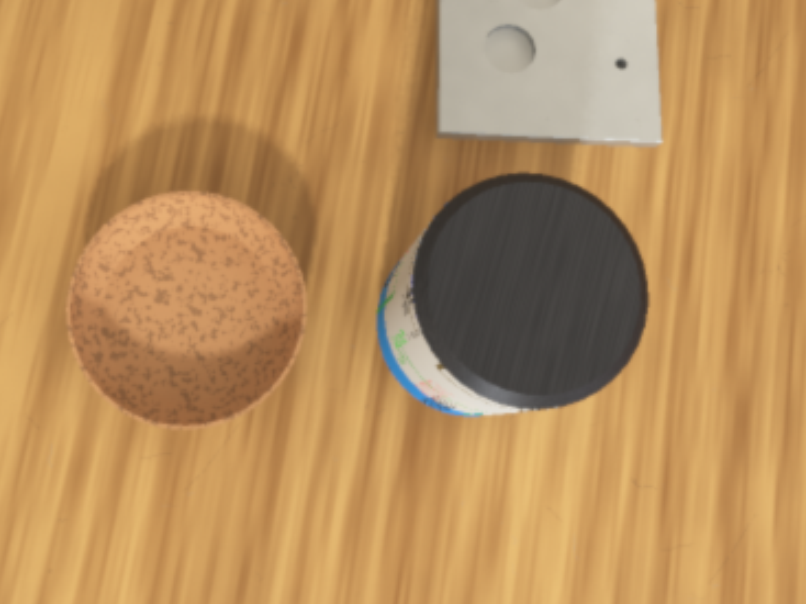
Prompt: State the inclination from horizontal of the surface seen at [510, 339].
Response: ~0°

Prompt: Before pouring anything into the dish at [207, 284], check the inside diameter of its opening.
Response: ~9 cm

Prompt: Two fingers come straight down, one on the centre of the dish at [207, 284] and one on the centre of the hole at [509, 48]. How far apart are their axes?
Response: ~18 cm

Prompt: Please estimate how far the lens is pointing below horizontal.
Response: ~79°

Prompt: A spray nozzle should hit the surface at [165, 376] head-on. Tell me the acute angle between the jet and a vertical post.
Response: ~0°

